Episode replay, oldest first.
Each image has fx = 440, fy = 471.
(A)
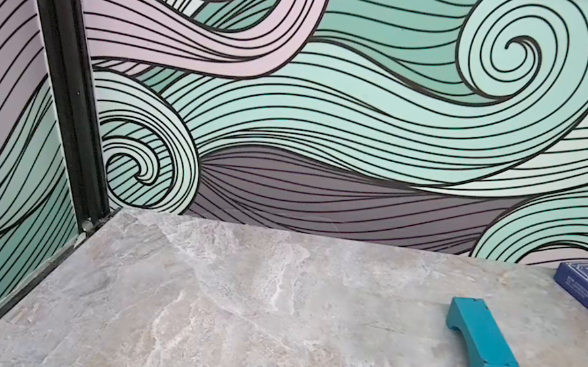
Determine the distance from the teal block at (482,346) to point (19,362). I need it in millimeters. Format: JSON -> {"answer_mm": 320}
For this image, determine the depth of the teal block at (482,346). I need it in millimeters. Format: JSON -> {"answer_mm": 296}
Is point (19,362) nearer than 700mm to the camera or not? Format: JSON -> {"answer": true}
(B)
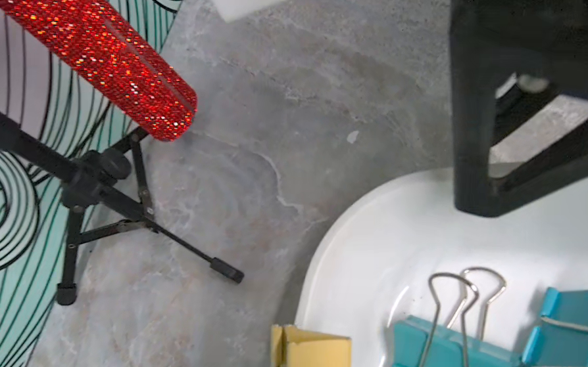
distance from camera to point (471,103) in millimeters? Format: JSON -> {"answer_mm": 111}
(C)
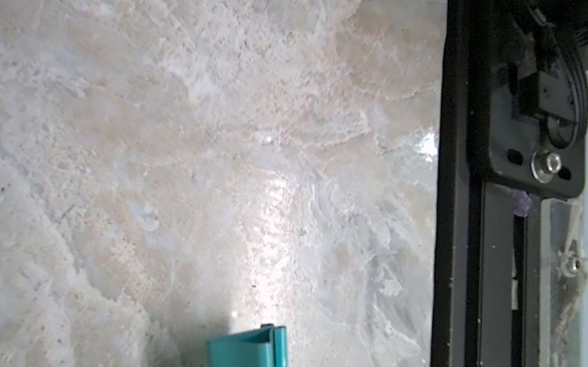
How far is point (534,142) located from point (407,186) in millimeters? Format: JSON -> {"answer_mm": 72}
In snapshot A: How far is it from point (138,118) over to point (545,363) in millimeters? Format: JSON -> {"answer_mm": 452}
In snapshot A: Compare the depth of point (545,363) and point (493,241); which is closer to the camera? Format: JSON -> {"answer": "point (545,363)"}
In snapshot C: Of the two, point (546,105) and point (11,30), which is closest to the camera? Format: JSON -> {"answer": "point (11,30)"}
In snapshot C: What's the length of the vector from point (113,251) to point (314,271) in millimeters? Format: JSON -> {"answer_mm": 72}
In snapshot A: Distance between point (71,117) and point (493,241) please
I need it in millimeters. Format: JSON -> {"answer_mm": 473}
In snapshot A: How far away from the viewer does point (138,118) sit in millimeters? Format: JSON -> {"answer_mm": 507}
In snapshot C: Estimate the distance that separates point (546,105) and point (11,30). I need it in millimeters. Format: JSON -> {"answer_mm": 214}
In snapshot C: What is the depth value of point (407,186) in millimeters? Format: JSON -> {"answer_mm": 194}
